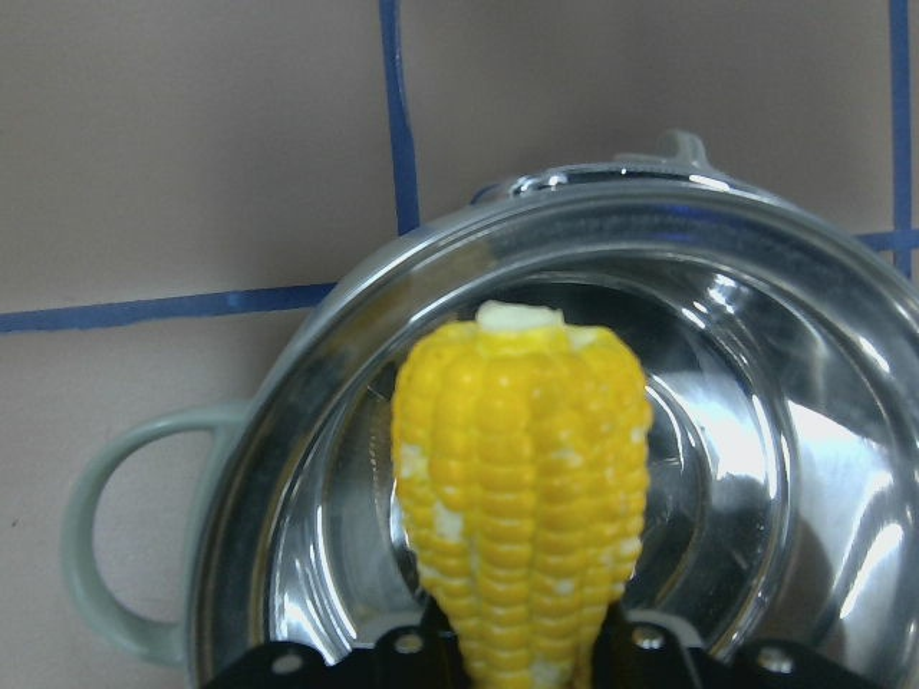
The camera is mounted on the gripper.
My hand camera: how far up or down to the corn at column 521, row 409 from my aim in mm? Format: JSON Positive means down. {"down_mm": -51}
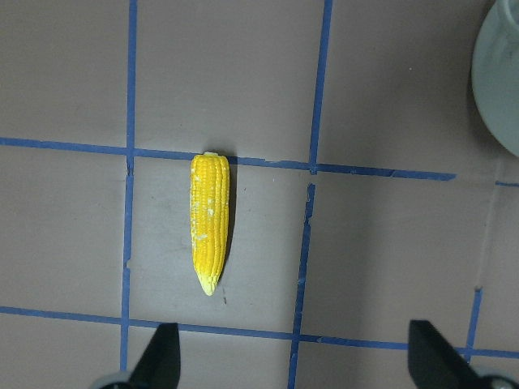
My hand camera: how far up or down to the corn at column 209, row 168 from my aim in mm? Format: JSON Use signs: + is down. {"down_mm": -59}
